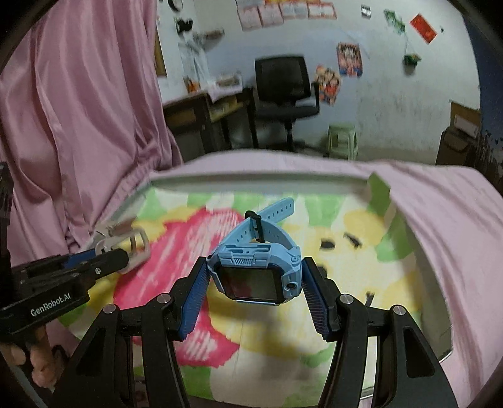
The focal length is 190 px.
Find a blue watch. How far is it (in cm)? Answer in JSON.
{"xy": [262, 271], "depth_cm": 9.8}
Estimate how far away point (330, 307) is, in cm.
6.7
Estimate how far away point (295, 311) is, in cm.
13.5
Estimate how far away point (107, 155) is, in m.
0.54
